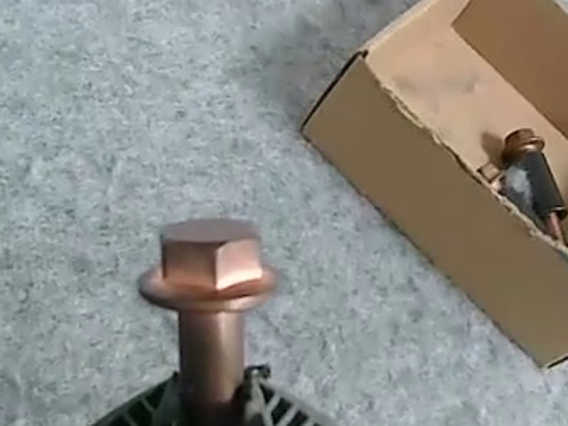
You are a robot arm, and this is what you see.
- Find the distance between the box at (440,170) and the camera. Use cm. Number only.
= 30.5
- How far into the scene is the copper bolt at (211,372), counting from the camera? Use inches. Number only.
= 4.6
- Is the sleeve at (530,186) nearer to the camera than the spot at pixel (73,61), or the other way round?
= spot at pixel (73,61)
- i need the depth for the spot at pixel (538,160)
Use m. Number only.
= 0.382
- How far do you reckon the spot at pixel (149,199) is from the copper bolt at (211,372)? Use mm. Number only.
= 168
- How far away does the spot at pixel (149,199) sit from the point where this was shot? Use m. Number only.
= 0.279
